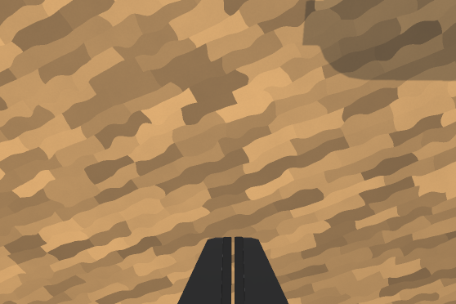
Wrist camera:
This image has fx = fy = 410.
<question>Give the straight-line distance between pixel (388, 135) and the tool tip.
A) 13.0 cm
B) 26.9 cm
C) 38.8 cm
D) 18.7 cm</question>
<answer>D</answer>
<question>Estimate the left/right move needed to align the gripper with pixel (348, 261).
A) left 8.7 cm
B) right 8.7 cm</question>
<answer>B</answer>
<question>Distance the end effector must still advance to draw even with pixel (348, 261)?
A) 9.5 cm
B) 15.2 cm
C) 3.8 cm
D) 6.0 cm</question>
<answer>B</answer>
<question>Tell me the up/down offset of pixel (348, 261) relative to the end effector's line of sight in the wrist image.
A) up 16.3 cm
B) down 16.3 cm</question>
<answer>B</answer>
